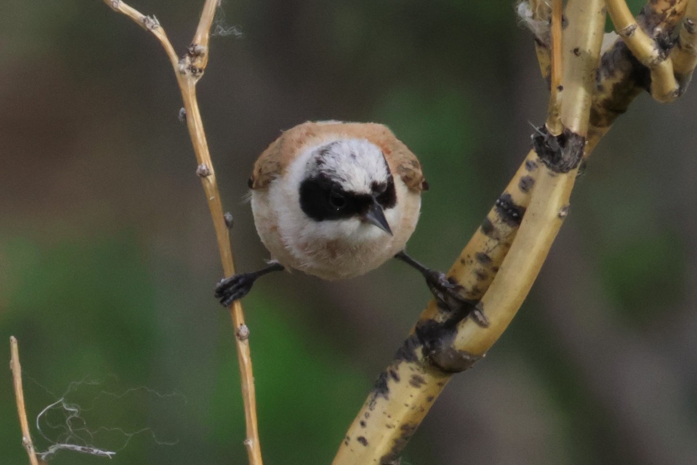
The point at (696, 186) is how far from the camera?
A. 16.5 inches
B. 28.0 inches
A
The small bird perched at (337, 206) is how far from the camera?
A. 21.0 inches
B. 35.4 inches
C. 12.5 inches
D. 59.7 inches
C
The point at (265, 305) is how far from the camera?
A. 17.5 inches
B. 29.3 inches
A
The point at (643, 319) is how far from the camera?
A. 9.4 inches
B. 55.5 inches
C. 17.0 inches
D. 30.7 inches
C
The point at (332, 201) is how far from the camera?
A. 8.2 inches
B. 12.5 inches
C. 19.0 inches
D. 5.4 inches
B
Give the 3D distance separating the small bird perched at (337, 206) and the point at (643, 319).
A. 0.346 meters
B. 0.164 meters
B
